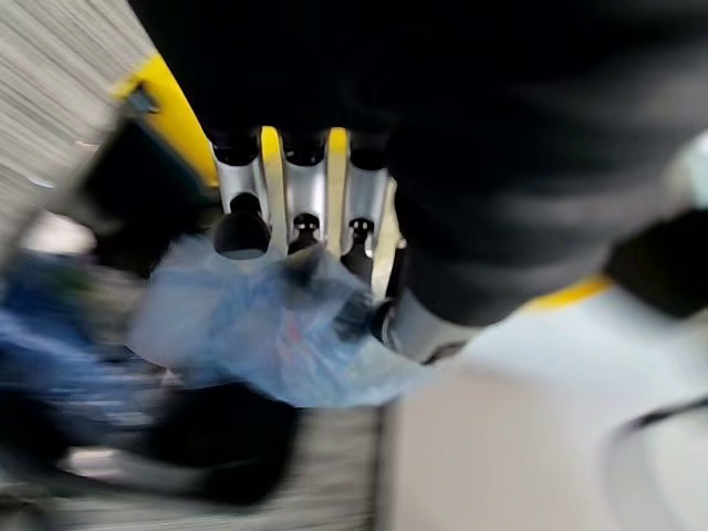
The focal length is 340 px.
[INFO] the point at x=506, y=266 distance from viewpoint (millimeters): 65
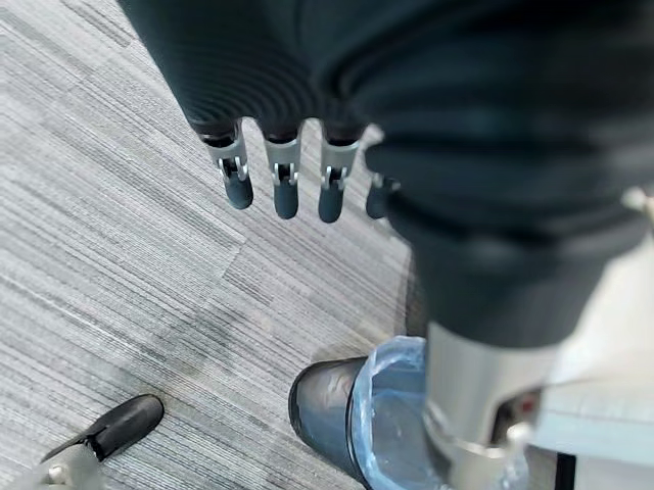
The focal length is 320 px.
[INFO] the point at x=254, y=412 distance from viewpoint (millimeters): 586
